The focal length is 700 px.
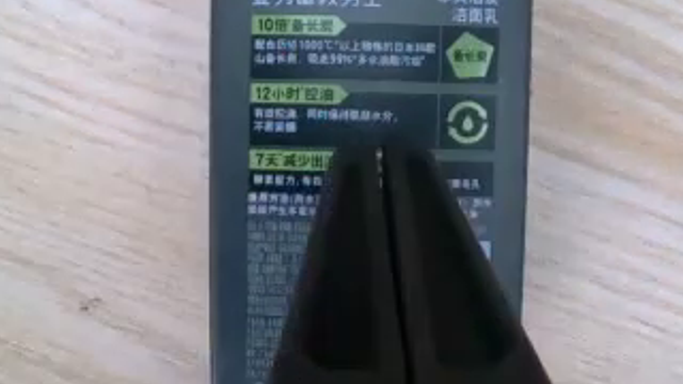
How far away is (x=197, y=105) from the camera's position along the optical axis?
7.10 inches

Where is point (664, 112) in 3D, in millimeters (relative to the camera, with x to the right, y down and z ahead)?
(85, -21, 183)

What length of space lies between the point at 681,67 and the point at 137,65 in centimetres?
14.2

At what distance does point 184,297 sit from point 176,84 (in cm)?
5.6

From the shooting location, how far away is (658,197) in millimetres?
185

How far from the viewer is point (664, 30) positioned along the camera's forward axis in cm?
18.1

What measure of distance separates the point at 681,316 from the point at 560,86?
0.072 m

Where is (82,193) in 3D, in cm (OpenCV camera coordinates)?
(-6.8, 0.0, 18.1)

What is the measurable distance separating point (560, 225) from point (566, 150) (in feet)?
0.065

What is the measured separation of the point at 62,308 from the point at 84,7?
0.261ft

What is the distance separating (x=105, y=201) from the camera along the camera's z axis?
0.181m

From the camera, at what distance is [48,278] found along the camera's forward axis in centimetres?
18.2

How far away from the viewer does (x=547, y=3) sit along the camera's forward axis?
0.586 ft

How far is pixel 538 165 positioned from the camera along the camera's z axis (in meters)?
0.181

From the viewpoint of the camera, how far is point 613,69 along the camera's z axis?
18.1 centimetres

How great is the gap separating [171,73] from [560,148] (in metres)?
0.103

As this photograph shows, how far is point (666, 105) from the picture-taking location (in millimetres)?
183

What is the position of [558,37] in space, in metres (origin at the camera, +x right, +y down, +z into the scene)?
(0.056, -0.040, 0.179)
